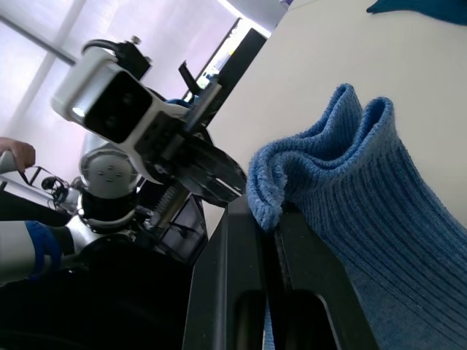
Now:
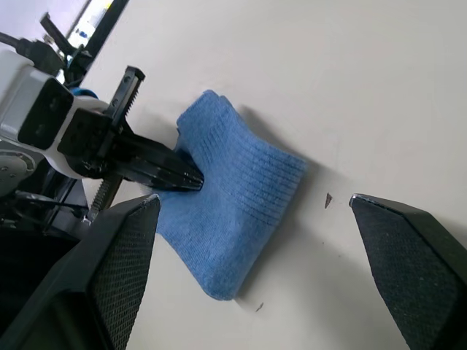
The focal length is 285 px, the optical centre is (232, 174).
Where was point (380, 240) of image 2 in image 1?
on the gripper
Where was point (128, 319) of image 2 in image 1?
on the gripper
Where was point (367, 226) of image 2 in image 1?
on the gripper
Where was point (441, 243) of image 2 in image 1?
on the gripper
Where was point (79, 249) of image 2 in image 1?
on the gripper
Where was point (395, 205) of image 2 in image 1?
on the gripper
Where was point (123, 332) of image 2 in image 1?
on the gripper
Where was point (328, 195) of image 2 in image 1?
out of view
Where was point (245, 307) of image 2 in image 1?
out of view
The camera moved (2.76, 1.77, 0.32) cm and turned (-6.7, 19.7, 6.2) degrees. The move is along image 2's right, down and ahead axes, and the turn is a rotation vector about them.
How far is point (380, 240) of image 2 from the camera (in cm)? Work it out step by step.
Match in image 1: it moves with the camera, so can't triangulate
Depth ≈ 8.4 cm
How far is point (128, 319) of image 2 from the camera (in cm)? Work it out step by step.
Match in image 1: it moves with the camera, so can't triangulate
Depth ≈ 7.3 cm
